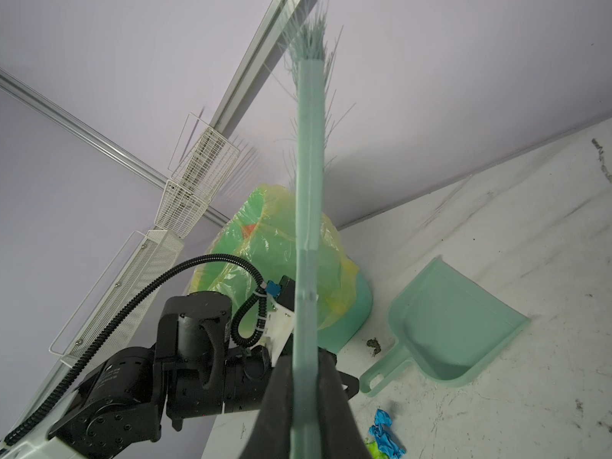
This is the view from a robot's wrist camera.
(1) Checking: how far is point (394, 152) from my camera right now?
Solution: It's roughly 48.9 cm from the lens.
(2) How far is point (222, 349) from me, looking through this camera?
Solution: That's 25.5 cm.
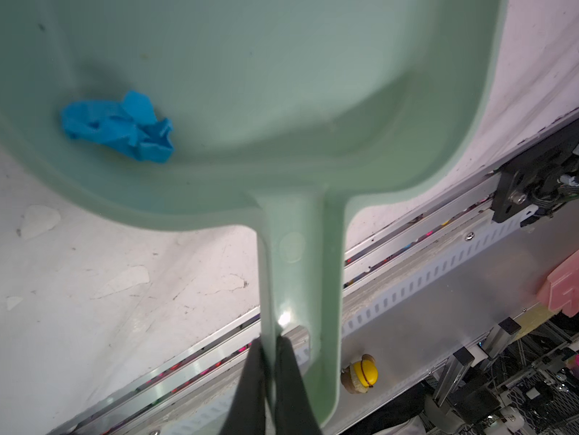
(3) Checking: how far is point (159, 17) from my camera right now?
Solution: It's roughly 7.0 cm from the lens.
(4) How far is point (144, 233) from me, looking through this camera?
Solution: That's 11.4 cm.
